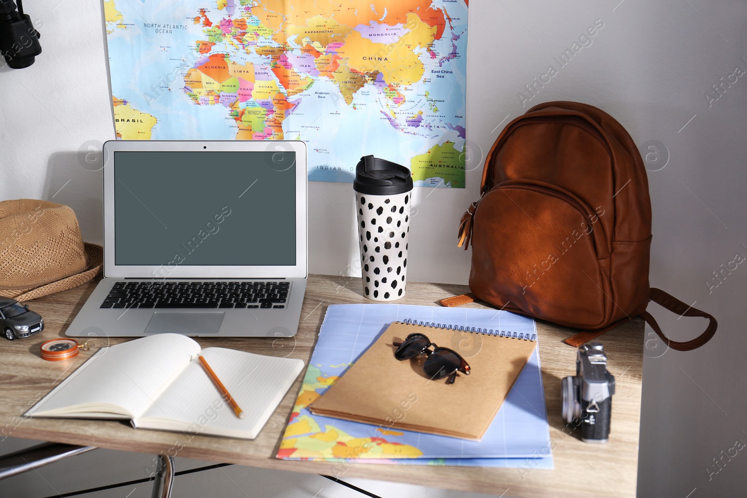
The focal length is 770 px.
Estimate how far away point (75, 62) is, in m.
1.333
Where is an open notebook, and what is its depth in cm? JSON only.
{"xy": [173, 388], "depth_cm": 94.5}
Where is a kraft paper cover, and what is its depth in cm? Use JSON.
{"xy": [424, 396], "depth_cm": 91.5}
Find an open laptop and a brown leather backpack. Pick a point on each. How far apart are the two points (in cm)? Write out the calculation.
Open laptop: at (200, 241), depth ≈ 120.7 cm
Brown leather backpack: at (566, 225), depth ≈ 102.5 cm
Difference across the image ≈ 52.7 cm
Depth difference = 120.7 - 102.5 = 18.2 cm
Distance = √(difference across the image² + depth difference²) = √(52.7² + 18.2²) = 55.8 cm
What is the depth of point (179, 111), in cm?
130.3
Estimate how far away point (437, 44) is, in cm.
118.4
